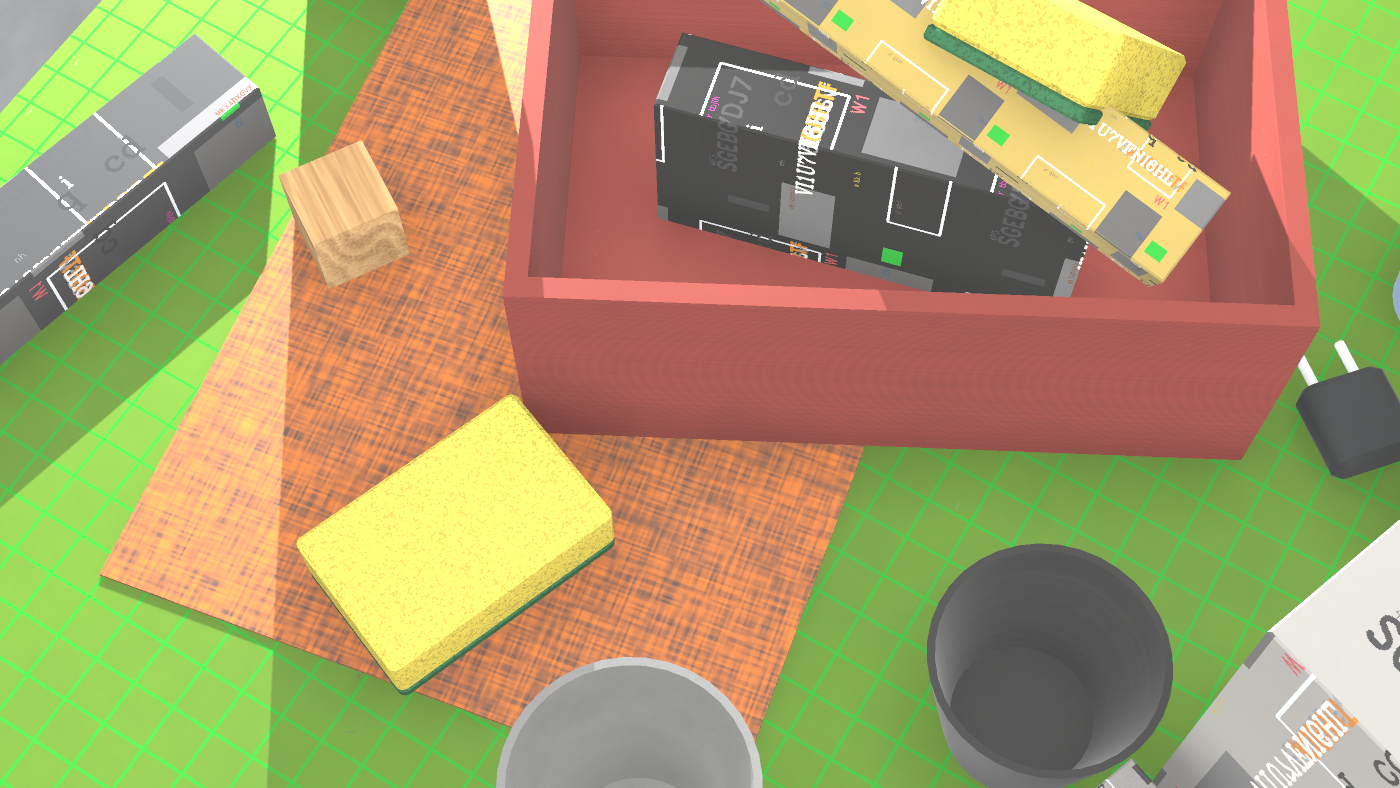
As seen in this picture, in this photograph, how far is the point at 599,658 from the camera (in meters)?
0.80

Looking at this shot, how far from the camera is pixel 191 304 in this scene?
0.87 meters

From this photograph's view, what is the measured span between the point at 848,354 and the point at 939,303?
4.8cm

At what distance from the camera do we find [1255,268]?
79.2cm

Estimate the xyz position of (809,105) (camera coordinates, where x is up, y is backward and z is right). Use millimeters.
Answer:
(116, -804, 44)

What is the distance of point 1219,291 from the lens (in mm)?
851

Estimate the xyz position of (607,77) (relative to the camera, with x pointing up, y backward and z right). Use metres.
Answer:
(0.146, -0.919, -0.043)

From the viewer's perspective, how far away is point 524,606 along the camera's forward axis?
0.80m

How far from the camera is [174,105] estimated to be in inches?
34.28

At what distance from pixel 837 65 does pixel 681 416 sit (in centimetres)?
20.2

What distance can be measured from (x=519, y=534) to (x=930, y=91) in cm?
23.4

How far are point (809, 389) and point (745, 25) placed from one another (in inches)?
7.68

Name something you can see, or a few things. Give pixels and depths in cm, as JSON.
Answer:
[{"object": "cup", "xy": [1046, 667], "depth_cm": 79.6}, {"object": "sponge", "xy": [458, 543], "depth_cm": 78.5}]

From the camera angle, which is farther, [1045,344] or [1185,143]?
[1185,143]

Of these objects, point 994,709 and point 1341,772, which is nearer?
point 1341,772

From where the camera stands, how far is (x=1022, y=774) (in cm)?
70.7

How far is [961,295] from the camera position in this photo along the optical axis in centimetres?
73.5
